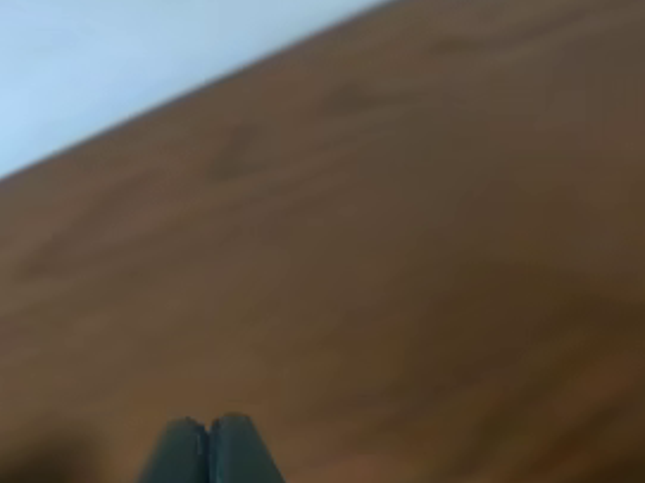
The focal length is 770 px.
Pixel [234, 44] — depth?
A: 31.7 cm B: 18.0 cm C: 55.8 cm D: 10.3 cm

C: 55.8 cm

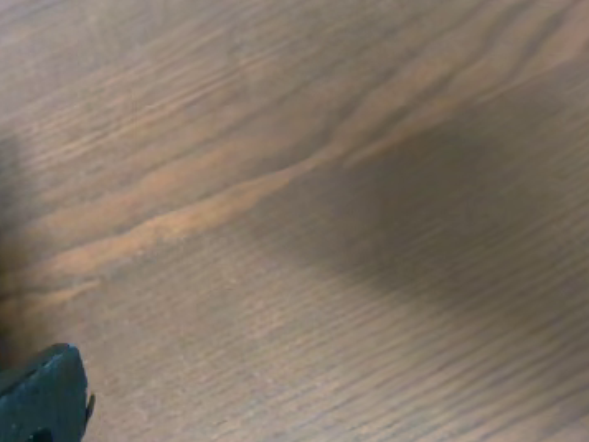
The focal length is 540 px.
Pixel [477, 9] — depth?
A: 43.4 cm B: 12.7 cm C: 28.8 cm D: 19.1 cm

C: 28.8 cm

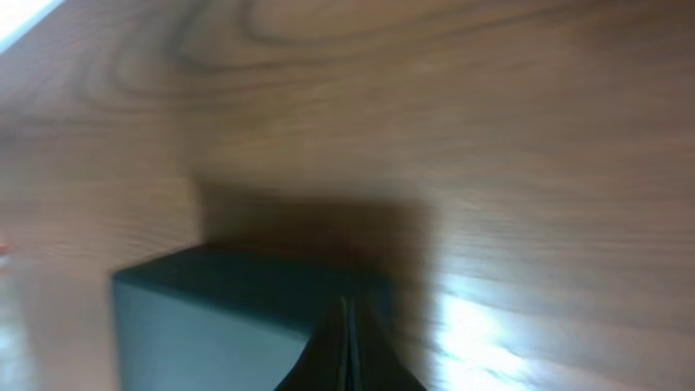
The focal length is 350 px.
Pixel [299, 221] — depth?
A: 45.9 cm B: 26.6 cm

B: 26.6 cm

